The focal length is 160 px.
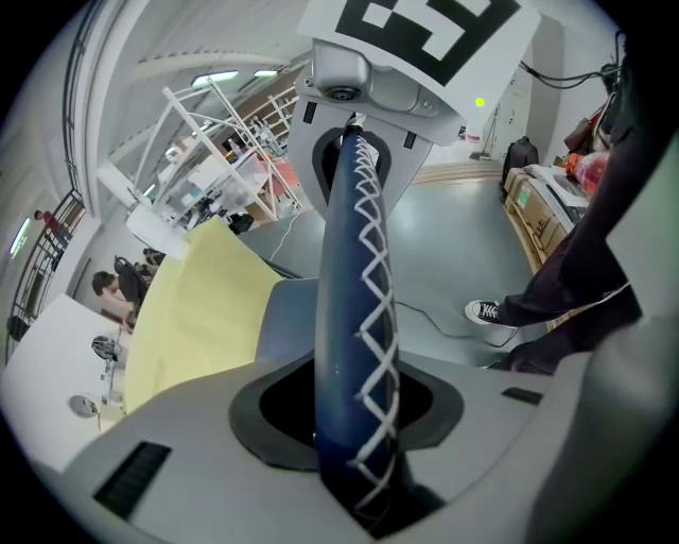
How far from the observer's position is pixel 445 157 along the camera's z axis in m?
1.691

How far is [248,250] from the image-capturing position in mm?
565

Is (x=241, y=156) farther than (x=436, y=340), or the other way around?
(x=241, y=156)

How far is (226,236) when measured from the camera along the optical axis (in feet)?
1.571

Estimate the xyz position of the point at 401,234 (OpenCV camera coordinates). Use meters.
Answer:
(0.413, -0.240, 1.067)

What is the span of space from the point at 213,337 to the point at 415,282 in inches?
37.26

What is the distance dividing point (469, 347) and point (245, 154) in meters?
2.370

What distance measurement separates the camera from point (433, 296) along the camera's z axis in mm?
782

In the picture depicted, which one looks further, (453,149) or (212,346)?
(453,149)

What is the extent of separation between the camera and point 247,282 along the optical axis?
545 mm

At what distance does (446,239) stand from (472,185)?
0.676 metres

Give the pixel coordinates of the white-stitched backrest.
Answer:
[354, 318]

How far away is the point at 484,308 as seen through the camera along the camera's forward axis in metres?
0.614

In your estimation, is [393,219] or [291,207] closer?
[393,219]

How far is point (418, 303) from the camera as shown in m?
0.796

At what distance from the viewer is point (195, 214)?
1777 mm

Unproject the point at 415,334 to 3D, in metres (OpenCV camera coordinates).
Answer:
(0.366, 0.328, 0.731)

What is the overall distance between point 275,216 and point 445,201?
168.6cm
